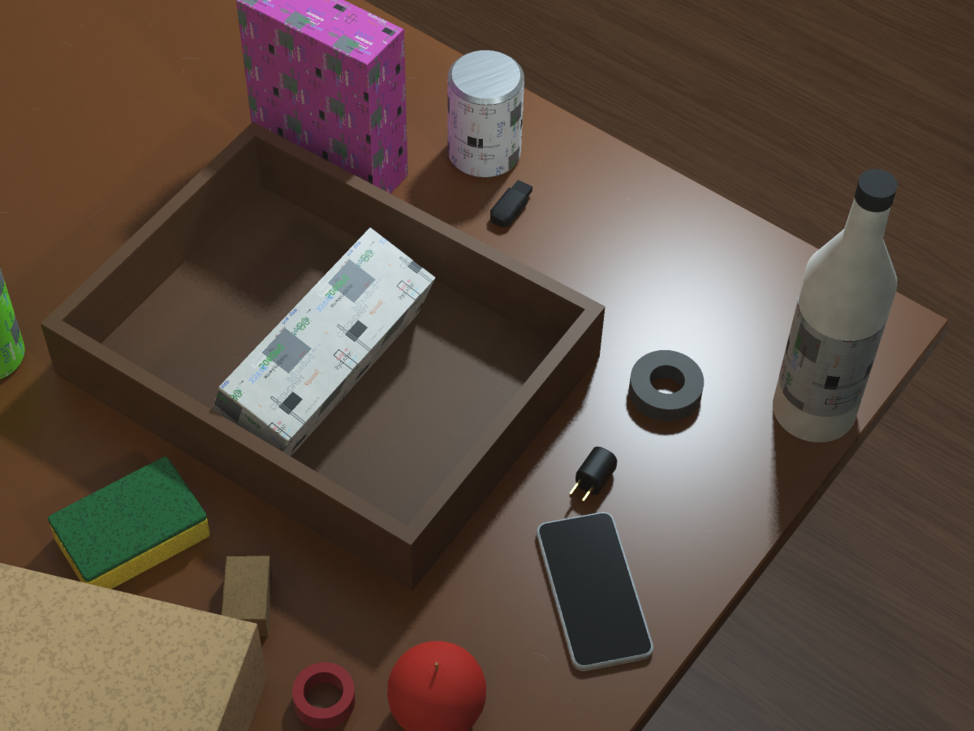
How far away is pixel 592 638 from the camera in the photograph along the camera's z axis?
1.475 metres

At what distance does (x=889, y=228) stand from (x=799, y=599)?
2.346 feet

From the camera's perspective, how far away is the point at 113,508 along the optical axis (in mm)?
1512

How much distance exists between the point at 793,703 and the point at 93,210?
117.5cm

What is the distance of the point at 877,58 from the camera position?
3120 millimetres

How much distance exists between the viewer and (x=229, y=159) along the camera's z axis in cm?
169.8

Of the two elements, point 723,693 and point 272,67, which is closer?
point 272,67

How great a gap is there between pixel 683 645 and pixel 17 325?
660mm

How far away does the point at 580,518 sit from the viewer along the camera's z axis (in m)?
1.544

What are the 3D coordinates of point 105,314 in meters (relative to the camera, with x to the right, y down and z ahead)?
(-0.349, -0.046, 1.638)

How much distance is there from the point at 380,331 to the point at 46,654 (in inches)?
16.13

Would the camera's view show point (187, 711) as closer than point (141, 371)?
Yes

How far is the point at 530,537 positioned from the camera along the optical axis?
1542 millimetres

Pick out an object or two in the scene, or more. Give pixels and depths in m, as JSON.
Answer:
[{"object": "box", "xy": [247, 590], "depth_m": 1.473}]

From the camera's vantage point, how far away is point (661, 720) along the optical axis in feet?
7.751

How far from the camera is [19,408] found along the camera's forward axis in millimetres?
1614

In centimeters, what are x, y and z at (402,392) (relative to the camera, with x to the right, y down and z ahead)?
(-7.6, 2.5, 162.8)

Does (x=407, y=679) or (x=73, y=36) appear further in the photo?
(x=73, y=36)
